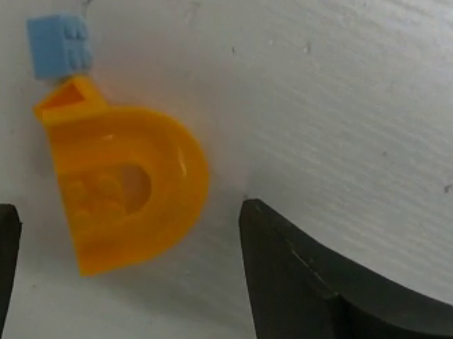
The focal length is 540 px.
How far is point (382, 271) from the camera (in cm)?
14.8
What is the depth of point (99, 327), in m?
0.168
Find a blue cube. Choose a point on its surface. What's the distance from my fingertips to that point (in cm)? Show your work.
Where the fingertips would meet: pixel (129, 213), depth: about 14.9 cm
Blue cube: pixel (58, 36), depth: about 13.9 cm
Forward = object depth - fingertip depth = 13.9 - 14.9 = -1.0 cm
Right of the fingertips: about -1.8 cm
Down from the fingertips: about -4.7 cm
Distance = sqrt(forward^2 + right^2 + down^2) = sqrt((-1.0)^2 + (-1.8)^2 + (-4.7)^2) = 5.1 cm
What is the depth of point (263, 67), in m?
0.144
